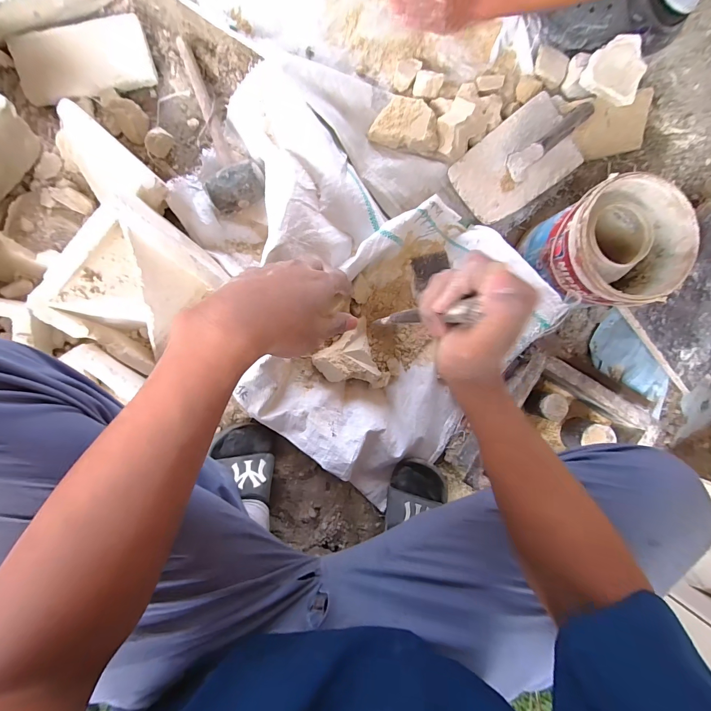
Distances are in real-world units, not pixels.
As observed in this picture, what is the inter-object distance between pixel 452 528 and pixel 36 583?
368 millimetres

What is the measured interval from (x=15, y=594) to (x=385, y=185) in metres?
0.642

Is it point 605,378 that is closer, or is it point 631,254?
point 631,254

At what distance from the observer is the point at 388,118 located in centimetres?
58.3

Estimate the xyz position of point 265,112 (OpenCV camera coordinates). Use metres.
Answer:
(-0.152, -0.409, 0.568)

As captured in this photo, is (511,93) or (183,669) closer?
(183,669)

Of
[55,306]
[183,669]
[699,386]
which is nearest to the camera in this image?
[183,669]

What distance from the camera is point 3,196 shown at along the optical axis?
52.3 centimetres

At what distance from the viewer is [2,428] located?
0.205 metres

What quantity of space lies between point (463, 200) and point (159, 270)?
0.517 metres

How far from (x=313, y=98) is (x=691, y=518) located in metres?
0.720

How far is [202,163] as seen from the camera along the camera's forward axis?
1.910ft

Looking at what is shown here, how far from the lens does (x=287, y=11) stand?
57.9 centimetres

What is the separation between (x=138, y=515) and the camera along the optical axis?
0.199 metres

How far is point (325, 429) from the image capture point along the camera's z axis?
1.883 feet

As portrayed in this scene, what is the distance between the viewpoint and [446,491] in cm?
63.6

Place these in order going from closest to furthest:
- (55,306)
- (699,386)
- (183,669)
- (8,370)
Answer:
(8,370) < (183,669) < (55,306) < (699,386)

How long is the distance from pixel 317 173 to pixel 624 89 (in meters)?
0.540

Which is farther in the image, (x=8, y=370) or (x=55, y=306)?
(x=55, y=306)

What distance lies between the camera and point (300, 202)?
503 millimetres

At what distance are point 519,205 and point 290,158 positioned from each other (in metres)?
0.412

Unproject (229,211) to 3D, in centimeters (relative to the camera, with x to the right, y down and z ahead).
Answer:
(-21.6, -24.7, 57.9)

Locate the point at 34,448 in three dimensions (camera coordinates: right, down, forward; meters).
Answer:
(-0.204, 0.059, 0.215)
